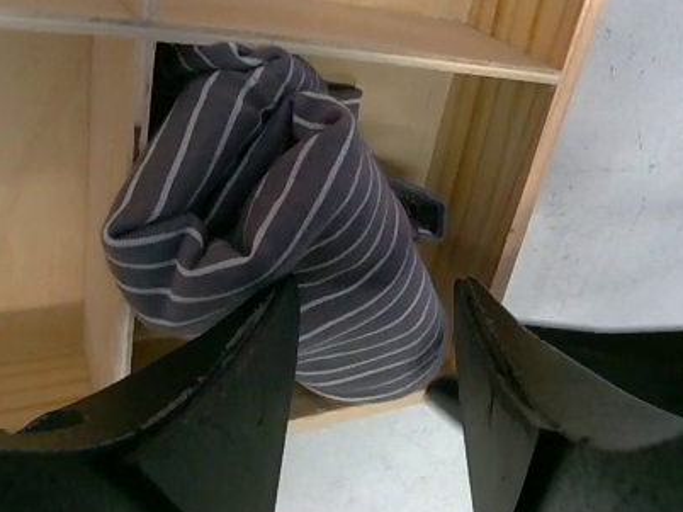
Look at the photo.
How far is pixel (116, 211) away from pixel (378, 403)?
A: 4.3 in
B: 6.3 in
C: 2.9 in

A

is pixel (194, 113) behind pixel (77, 427) depth-wise
A: No
B: Yes

B

Distance, pixel (257, 56) to pixel (247, 142)?
A: 0.7 in
B: 1.3 in

A

Along the viewing direction, how far away is pixel (247, 142)?
A: 1.1 in
B: 0.5 in
C: 5.3 in
D: 2.4 in

C

how far behind pixel (257, 56), depth-wise, is pixel (556, 317)?
A: 12.3 in
B: 7.3 in
C: 4.3 in
D: 2.6 in

B

distance from camera to pixel (116, 211)?
A: 10.3 in
B: 2.5 in
C: 5.1 in
D: 1.2 in

C

